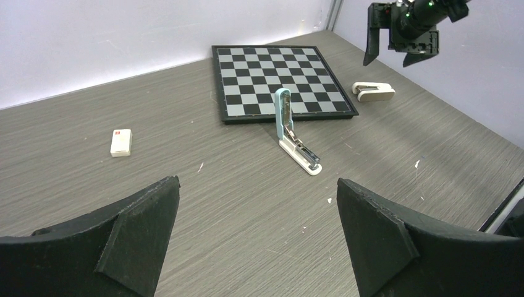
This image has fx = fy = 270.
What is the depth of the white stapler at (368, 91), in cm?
68.5
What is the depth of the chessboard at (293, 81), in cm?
70.7
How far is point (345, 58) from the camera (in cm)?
82.9
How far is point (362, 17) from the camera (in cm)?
86.9
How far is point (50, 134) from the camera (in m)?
0.500
